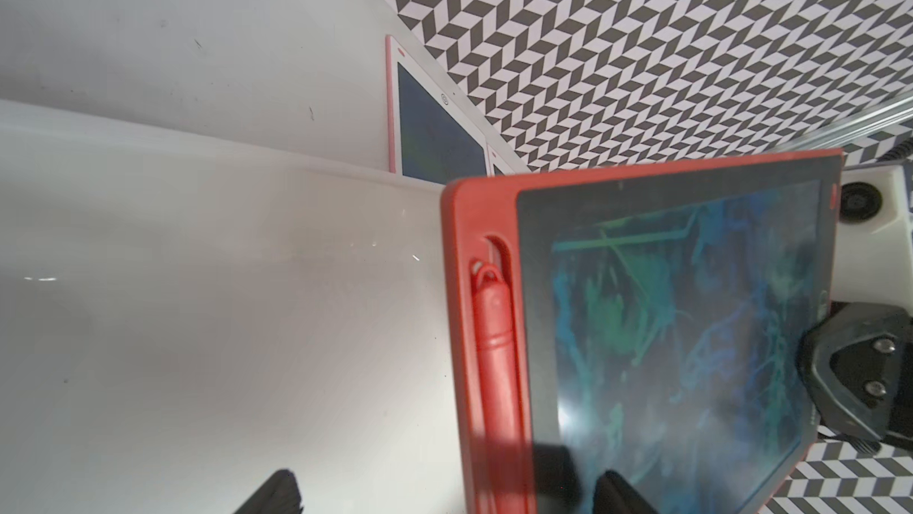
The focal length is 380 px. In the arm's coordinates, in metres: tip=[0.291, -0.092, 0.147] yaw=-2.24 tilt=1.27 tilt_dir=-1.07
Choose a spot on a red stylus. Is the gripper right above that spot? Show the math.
Red stylus: at (494, 367)
Going straight down, the gripper lands at: (411, 483)
Offset right in the image ~ -0.015 m, ignoring height (the point only appears right of the landing spot because of the viewpoint)
Offset up in the image ~ 0.015 m
Image right, in the arm's axes = (cos(yaw), sin(yaw)) = (cos(-2.24), sin(-2.24)) = (-0.620, -0.784)
Image up, in the arm's axes = (-sin(yaw), cos(yaw)) = (0.784, -0.620)
Move = offset right * image right + offset up * image up = -0.015 * (-0.620, -0.784) + 0.015 * (0.784, -0.620) = (0.021, 0.002) m
Goal = tip + move = (0.291, -0.092) + (0.021, 0.002) = (0.312, -0.090) m
Distance to move = sqrt(0.021**2 + 0.002**2) = 0.021 m
Lined up (within 0.02 m)? 0.021 >= 0.02, so no
